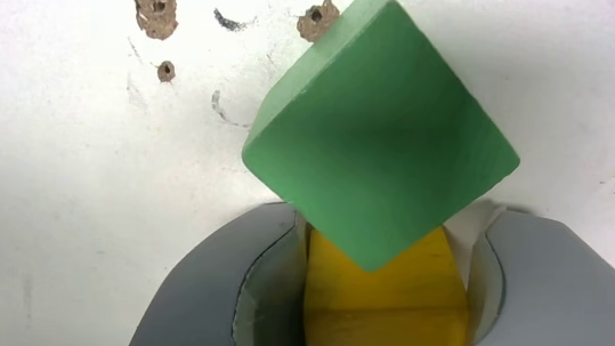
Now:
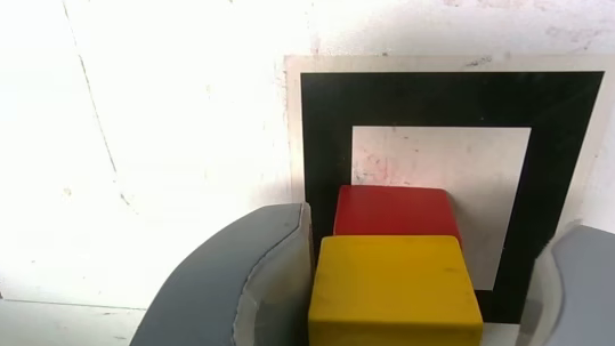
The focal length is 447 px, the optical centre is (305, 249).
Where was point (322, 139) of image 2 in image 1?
out of view
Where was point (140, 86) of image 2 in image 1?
out of view
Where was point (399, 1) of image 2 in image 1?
out of view
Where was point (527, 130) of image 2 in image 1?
out of view
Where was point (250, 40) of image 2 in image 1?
out of view
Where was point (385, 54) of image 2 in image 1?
out of view
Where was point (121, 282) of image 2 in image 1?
out of view
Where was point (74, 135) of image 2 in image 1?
out of view
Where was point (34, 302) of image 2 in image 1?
out of view
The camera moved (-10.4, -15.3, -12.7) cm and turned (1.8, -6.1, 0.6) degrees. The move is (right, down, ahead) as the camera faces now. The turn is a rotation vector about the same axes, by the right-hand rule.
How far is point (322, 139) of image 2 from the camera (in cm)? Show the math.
In image 1: out of view, so can't triangulate
Depth by eye ≈ 16.3 cm
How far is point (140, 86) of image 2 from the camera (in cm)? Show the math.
In image 1: out of view, so can't triangulate
Depth by eye ≈ 16.1 cm
